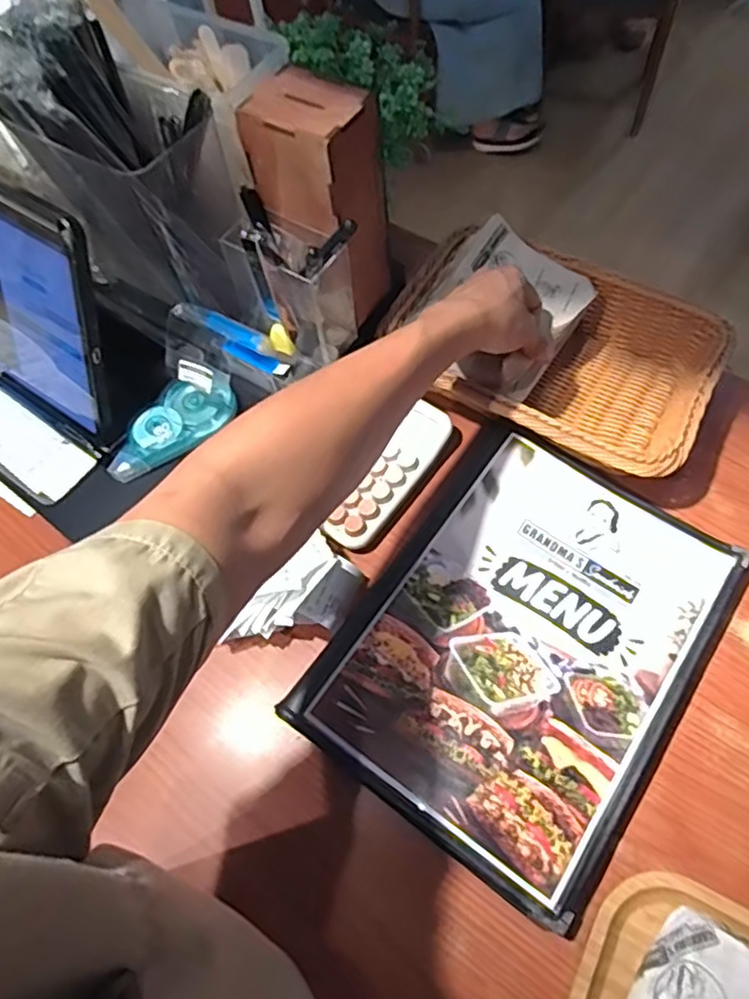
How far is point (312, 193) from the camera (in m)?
0.46
